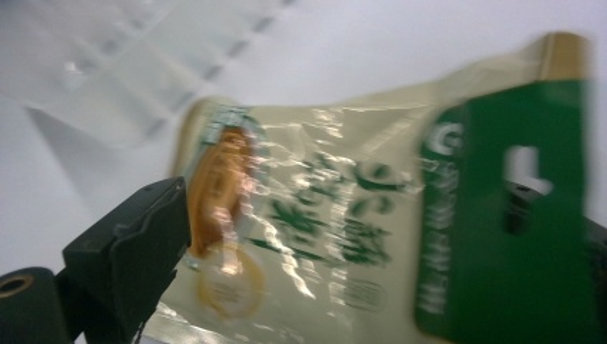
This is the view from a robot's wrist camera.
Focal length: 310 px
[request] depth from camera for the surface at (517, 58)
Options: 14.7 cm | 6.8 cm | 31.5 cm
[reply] 14.7 cm
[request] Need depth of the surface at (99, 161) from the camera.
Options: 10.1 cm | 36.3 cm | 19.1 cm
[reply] 19.1 cm
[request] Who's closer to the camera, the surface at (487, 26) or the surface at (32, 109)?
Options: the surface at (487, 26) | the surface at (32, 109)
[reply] the surface at (487, 26)
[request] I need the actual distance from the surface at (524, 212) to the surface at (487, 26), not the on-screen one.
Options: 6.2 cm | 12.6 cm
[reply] 12.6 cm
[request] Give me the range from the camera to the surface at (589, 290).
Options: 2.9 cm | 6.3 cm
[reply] 6.3 cm
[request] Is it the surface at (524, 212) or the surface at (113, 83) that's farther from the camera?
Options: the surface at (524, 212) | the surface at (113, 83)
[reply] the surface at (113, 83)
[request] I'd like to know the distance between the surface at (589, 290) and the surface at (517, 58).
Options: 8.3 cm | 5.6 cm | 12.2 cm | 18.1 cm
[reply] 12.2 cm
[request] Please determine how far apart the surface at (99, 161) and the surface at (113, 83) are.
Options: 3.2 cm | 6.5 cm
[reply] 6.5 cm
